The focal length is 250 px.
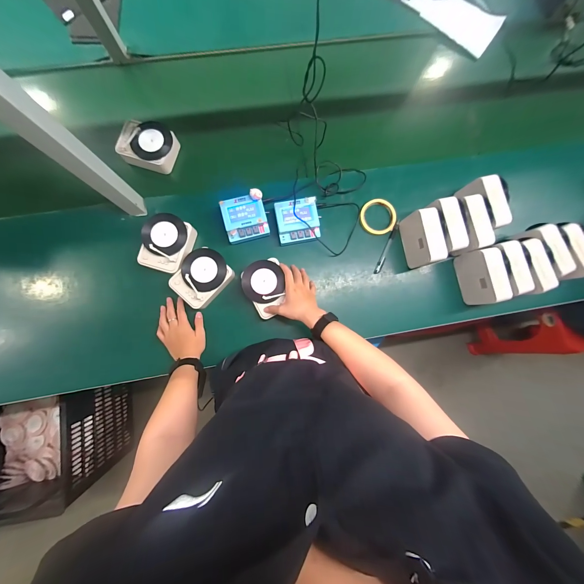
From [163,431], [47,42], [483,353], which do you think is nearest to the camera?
[163,431]

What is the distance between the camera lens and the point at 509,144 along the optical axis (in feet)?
2.518

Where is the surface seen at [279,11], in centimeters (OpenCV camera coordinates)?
(-3.6, -80.8, 70.9)

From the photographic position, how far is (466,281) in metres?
0.613

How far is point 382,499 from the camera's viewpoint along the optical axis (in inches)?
7.12

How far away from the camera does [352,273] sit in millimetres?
635

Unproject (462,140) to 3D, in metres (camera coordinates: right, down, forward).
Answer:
(0.540, -0.478, 0.777)

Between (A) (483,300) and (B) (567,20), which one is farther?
(B) (567,20)

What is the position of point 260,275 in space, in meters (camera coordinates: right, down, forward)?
(-0.074, -0.039, 0.579)

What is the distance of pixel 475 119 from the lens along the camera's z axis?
778 mm

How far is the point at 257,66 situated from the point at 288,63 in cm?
9.5

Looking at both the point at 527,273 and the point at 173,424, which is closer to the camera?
the point at 173,424

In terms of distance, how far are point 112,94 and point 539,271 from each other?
1196mm

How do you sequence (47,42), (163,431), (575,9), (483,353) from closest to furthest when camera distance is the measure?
(163,431), (575,9), (47,42), (483,353)

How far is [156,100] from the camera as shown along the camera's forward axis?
0.760 metres

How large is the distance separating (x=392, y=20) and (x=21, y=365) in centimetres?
141.1

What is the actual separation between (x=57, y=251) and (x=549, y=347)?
1742 mm

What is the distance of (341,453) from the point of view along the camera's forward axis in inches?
8.28

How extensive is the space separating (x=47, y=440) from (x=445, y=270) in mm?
1663

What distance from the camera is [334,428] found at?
0.770 feet

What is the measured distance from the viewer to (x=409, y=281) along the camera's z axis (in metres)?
0.644

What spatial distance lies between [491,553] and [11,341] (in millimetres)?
906

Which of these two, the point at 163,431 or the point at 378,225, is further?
the point at 378,225
